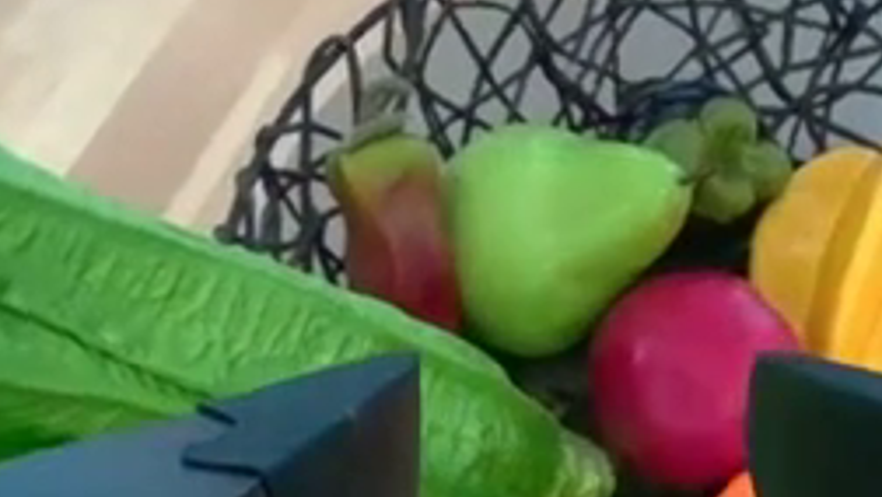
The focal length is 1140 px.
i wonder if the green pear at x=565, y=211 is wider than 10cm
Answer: no
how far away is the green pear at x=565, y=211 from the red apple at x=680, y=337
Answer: roughly 5.4cm
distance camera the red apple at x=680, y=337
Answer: roughly 34.9cm
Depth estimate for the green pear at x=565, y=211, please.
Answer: roughly 36.5cm
